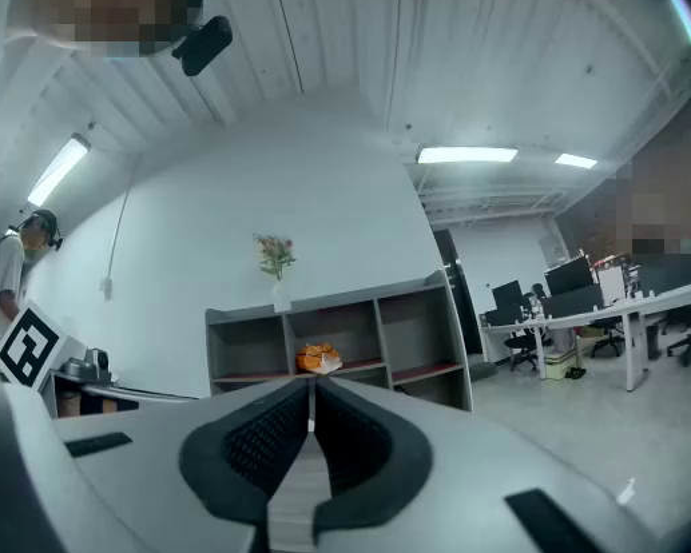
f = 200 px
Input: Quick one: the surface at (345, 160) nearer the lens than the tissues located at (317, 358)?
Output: no
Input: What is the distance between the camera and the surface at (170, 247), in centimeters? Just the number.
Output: 87.9
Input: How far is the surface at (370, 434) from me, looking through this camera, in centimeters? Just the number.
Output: 6.3
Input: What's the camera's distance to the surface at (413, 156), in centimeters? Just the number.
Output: 218.7
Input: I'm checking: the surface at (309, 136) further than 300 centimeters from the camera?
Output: no
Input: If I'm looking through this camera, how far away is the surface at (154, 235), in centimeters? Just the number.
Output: 90.7
